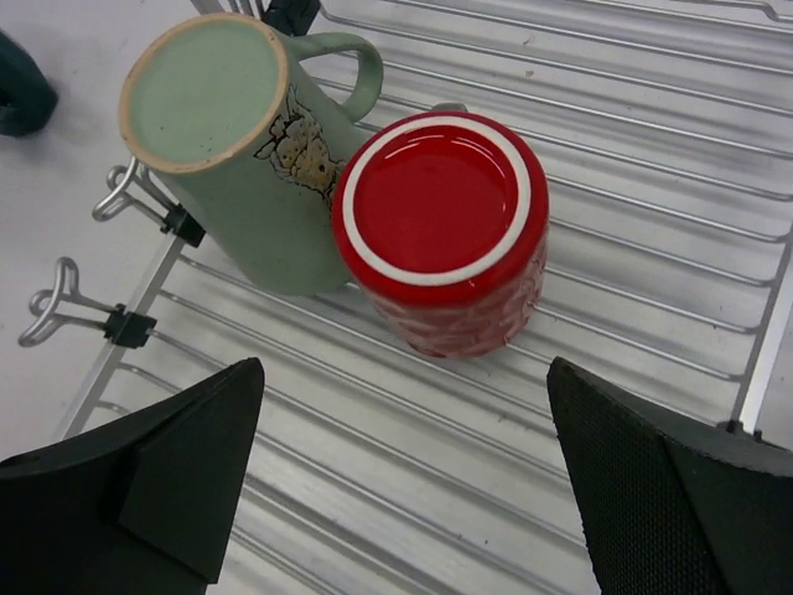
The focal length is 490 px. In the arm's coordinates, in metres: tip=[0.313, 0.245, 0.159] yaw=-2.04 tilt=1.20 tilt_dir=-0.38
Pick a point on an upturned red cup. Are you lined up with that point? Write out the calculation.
Upturned red cup: pixel (440, 237)
Going straight down, the gripper lands at: (461, 411)
Offset right in the picture ≈ 0.011 m (measured parallel to the ground, though from here the point appears left of the landing spot)
Offset up in the picture ≈ 0.047 m
Picture right, in the arm's axes = (cos(yaw), sin(yaw)) = (cos(-2.04), sin(-2.04)) = (-0.452, -0.892)
Picture up, in the arm's axes = (-sin(yaw), cos(yaw)) = (0.892, -0.452)
Move = offset right · picture right + offset up · picture up = 0.011 · (-0.452, -0.892) + 0.047 · (0.892, -0.452) = (0.037, -0.031) m
New position = tip + move = (0.313, 0.245) + (0.037, -0.031) = (0.350, 0.214) m
Distance to move = √(0.037² + (-0.031)²) = 0.048 m
Lined up (within 0.02 m)? 0.048 ≥ 0.02, so no
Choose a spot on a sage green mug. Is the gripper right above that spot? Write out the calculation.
Sage green mug: pixel (237, 149)
Going straight down, the gripper lands at: (461, 411)
Offset right in the picture ≈ -0.059 m
Offset up in the picture ≈ 0.078 m
Picture right, in the arm's axes = (cos(yaw), sin(yaw)) = (cos(-2.04), sin(-2.04)) = (-0.452, -0.892)
Picture up, in the arm's axes = (-sin(yaw), cos(yaw)) = (0.892, -0.452)
Move = offset right · picture right + offset up · picture up = -0.059 · (-0.452, -0.892) + 0.078 · (0.892, -0.452) = (0.096, 0.017) m
New position = tip + move = (0.313, 0.245) + (0.096, 0.017) = (0.409, 0.262) m
Distance to move = √(0.096² + 0.017²) = 0.097 m
Lined up (within 0.02 m)? 0.097 ≥ 0.02, so no
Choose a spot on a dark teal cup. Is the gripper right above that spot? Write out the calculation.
Dark teal cup: pixel (19, 87)
Going straight down, the gripper lands at: (461, 411)
Offset right in the picture ≈ -0.338 m
Offset up in the picture ≈ 0.253 m
Picture right, in the arm's axes = (cos(yaw), sin(yaw)) = (cos(-2.04), sin(-2.04)) = (-0.452, -0.892)
Picture up, in the arm's axes = (-sin(yaw), cos(yaw)) = (0.892, -0.452)
Move = offset right · picture right + offset up · picture up = -0.338 · (-0.452, -0.892) + 0.253 · (0.892, -0.452) = (0.378, 0.187) m
New position = tip + move = (0.313, 0.245) + (0.378, 0.187) = (0.691, 0.432) m
Distance to move = √(0.378² + 0.187²) = 0.422 m
Lined up (within 0.02 m)? 0.422 ≥ 0.02, so no
